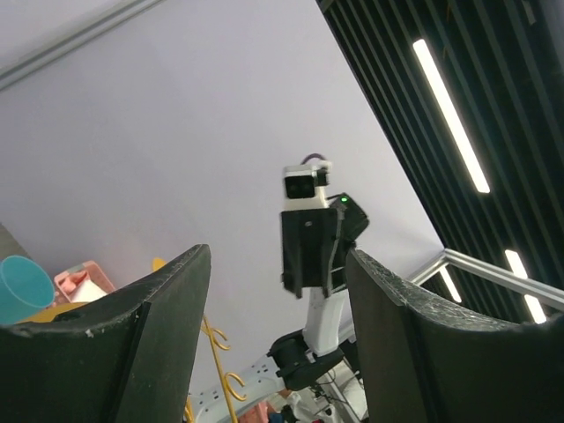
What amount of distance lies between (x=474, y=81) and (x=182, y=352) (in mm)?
2615

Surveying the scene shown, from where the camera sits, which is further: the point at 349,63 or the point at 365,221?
the point at 349,63

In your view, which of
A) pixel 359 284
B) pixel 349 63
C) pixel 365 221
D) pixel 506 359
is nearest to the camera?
pixel 506 359

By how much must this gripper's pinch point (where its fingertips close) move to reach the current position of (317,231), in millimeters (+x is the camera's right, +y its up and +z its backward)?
(47, -7, -291)

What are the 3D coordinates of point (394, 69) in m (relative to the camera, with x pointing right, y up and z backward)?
(0.885, 1.133, -2.710)

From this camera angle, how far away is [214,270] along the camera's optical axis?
3.077 ft

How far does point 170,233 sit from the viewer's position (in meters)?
0.900

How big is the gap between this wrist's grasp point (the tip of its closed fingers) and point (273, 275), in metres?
0.843

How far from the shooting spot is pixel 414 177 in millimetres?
3318

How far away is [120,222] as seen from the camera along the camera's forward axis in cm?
86.8

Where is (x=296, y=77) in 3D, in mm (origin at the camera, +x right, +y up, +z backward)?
(38, 357, -907)

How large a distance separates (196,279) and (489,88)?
246.4 cm

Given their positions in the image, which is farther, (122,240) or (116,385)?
(122,240)

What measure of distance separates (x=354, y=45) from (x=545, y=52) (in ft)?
5.161

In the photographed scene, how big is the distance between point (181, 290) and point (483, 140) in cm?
279.7

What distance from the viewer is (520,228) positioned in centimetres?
255.7

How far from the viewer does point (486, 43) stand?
2.020m

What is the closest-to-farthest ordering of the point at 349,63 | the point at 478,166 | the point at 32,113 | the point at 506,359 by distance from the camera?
the point at 506,359, the point at 32,113, the point at 478,166, the point at 349,63

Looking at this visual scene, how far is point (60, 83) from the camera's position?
31.24 inches

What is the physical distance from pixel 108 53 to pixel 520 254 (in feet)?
9.858

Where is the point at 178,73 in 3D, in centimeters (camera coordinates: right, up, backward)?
(-25.5, 34.2, -84.5)

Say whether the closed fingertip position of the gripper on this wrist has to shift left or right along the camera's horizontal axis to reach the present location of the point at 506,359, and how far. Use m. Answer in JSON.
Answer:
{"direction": "right", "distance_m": 0.032}

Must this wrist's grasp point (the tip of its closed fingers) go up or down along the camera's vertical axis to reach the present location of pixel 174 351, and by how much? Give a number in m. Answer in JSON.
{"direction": "down", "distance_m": 0.021}

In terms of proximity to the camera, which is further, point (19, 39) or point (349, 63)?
point (349, 63)

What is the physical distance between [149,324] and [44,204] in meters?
0.926

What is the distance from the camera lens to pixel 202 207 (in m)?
0.908

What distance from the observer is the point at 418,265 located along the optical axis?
1.077 metres
